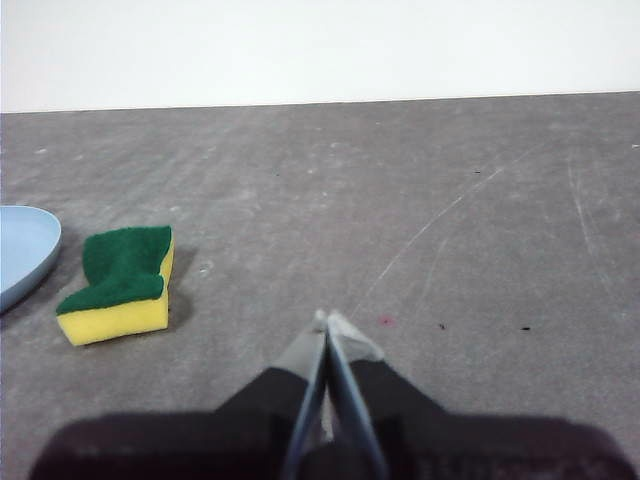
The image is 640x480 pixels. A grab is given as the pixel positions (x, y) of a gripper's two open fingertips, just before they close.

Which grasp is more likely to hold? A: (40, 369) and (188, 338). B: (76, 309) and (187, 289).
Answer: B

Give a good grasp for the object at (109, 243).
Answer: [[73, 283], [192, 260]]

